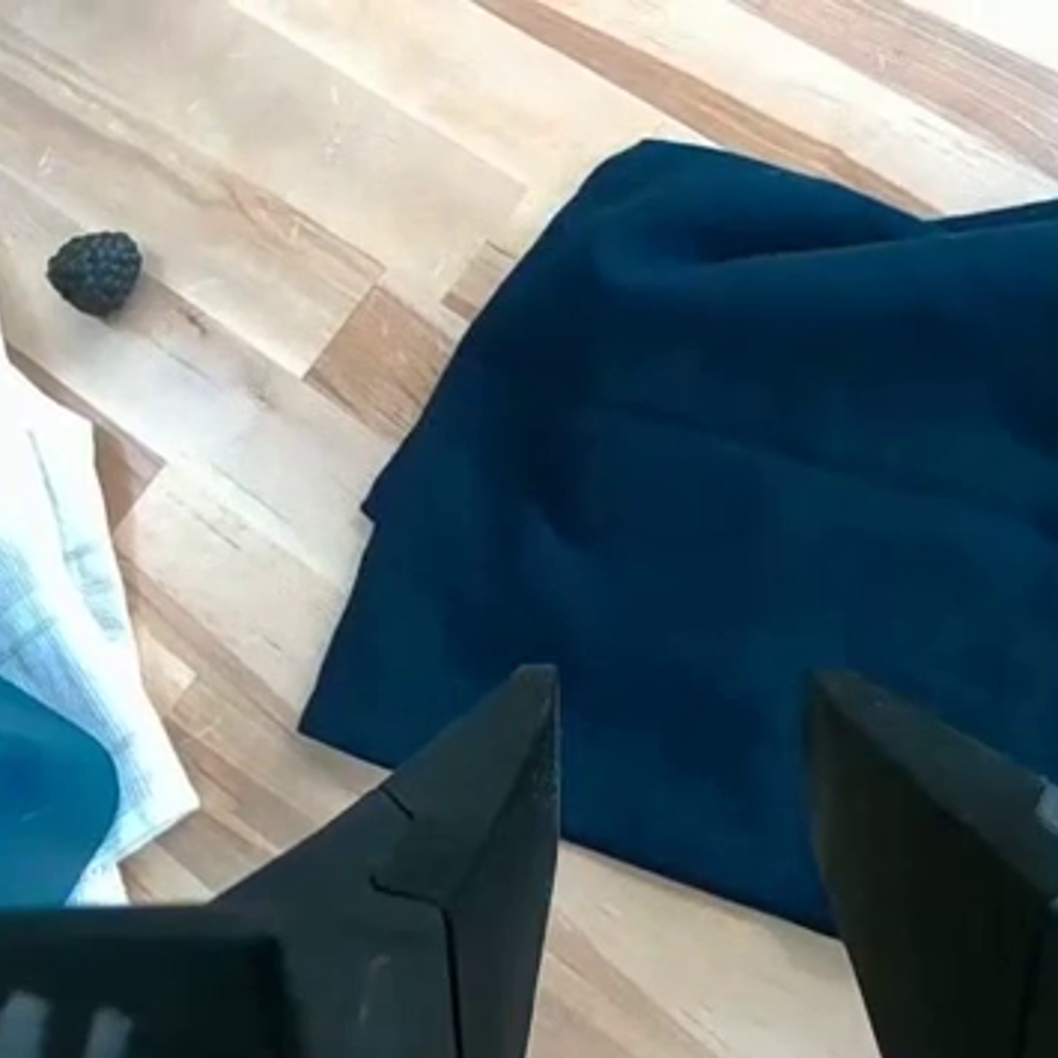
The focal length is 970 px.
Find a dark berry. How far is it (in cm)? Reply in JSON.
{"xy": [93, 266], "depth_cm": 29.4}
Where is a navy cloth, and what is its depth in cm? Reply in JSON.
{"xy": [830, 433], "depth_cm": 26.3}
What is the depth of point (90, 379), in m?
0.304
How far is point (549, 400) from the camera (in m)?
0.271
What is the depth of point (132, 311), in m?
0.308
